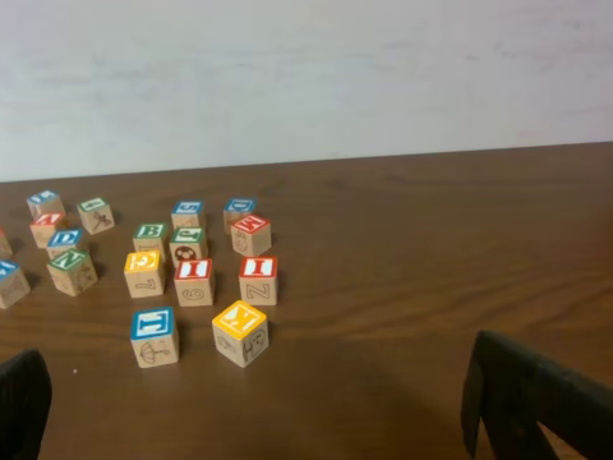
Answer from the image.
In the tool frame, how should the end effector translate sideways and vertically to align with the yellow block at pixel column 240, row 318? 7 mm to the left, 116 mm down.
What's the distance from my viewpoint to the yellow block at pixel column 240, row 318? Approximately 305 mm.
